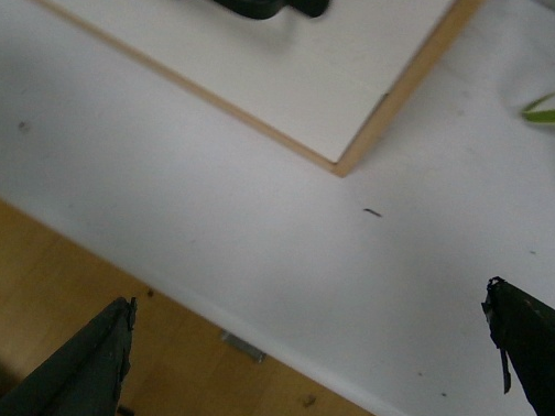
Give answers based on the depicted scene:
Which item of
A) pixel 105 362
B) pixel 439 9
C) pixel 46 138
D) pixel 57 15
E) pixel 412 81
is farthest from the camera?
pixel 57 15

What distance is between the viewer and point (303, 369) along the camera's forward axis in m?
0.328

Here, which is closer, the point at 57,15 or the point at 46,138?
the point at 46,138

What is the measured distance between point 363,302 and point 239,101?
0.193m

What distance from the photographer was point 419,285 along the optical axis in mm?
368

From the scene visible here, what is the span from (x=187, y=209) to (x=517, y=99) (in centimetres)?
35.9

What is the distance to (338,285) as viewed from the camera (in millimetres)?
354

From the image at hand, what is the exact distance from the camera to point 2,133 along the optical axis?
0.343m

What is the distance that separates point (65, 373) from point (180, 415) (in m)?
1.095

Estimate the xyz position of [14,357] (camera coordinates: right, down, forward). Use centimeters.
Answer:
(-63.0, 35.9, 102.3)

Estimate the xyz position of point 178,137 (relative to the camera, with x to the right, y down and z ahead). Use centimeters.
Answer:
(-8.5, -6.1, 37.2)

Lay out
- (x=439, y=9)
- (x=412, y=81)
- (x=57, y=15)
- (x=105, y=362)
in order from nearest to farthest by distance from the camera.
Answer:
(x=105, y=362)
(x=439, y=9)
(x=412, y=81)
(x=57, y=15)

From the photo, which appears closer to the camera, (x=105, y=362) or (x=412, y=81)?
(x=105, y=362)

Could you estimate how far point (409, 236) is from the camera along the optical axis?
1.253 feet

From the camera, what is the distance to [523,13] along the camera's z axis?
511 mm

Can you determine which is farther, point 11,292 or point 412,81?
point 11,292

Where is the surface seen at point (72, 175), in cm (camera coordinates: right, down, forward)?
(-16.4, -2.6, 34.3)

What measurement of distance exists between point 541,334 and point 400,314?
280mm

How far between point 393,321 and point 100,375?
30.3 centimetres

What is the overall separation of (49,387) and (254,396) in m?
1.110

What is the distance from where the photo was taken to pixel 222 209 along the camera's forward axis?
0.357 meters

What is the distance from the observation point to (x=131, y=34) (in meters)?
0.362

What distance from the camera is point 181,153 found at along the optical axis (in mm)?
367
